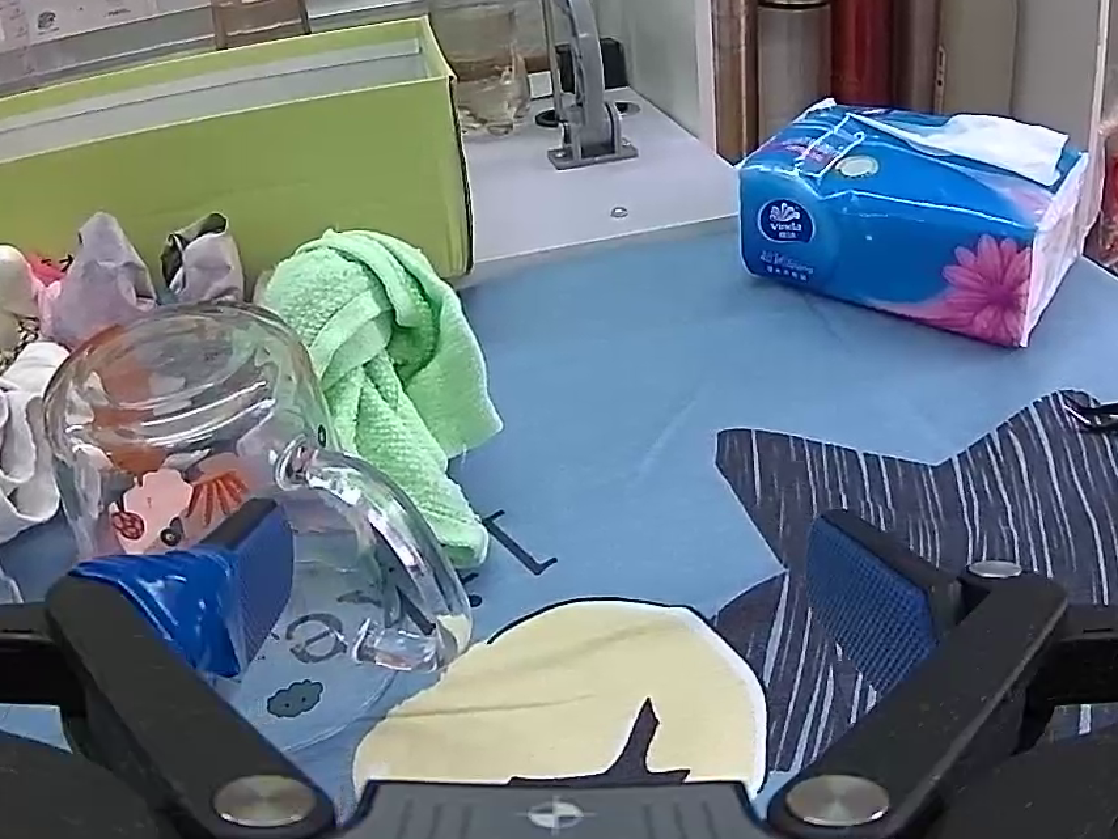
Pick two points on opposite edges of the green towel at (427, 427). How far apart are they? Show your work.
True span ≈ 10.9 cm
Edge pixels: (323, 233), (487, 539)
Span in the image = √((487 − 323)² + (539 − 233)²) = 347 px
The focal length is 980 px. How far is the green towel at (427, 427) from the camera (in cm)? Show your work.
Distance from the camera = focal length × true span / span in the image = 980 × 10.9 / 347 = 30.8 cm
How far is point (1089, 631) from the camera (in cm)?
7.9
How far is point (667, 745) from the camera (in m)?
0.23
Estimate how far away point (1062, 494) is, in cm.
28.7
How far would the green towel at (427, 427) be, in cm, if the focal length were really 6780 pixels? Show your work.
Distance from the camera = focal length × true span / span in the image = 6780 × 10.9 / 347 = 213.0 cm
